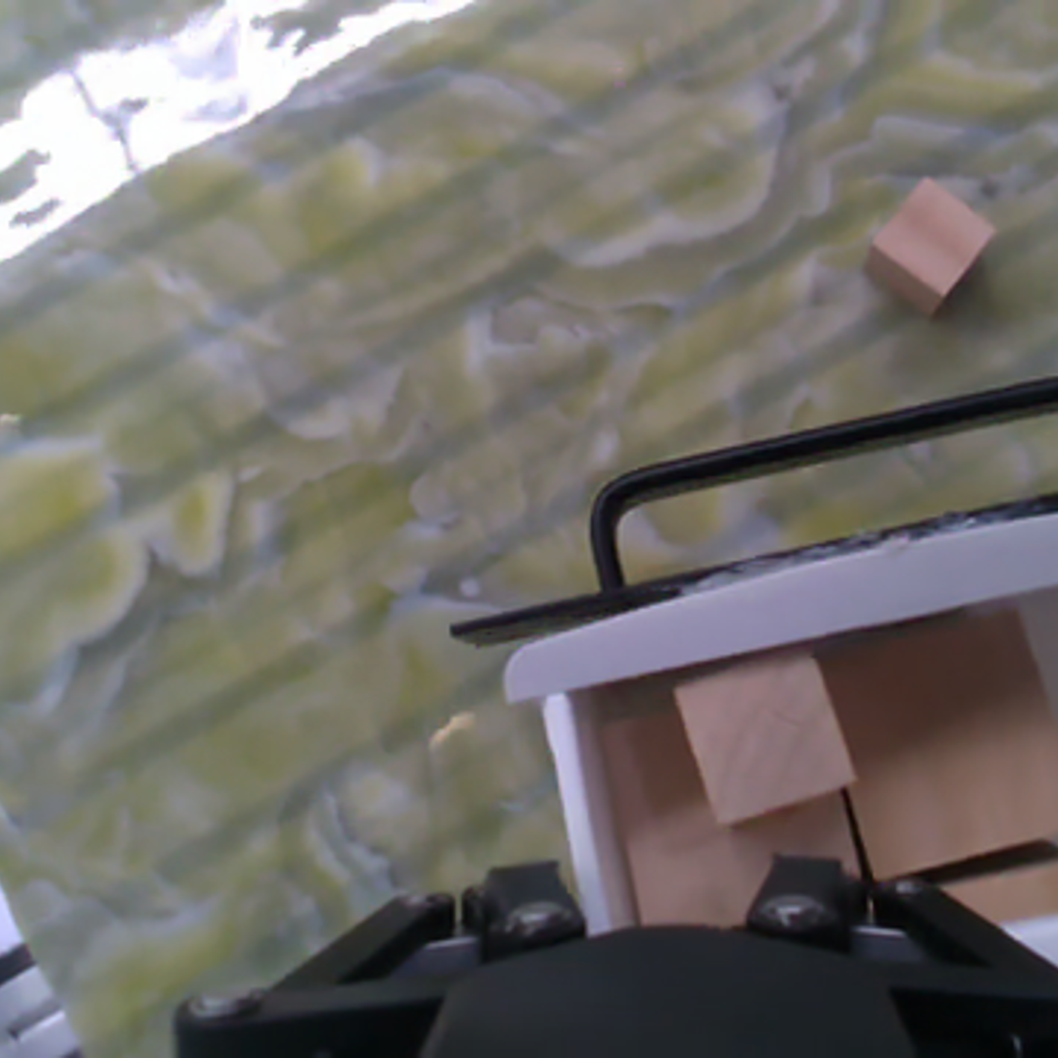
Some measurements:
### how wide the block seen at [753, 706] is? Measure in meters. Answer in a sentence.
The width of the block seen at [753, 706] is 0.033 m.

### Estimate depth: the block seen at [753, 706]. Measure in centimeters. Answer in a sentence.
The camera is separated from the block seen at [753, 706] by 29.8 cm.

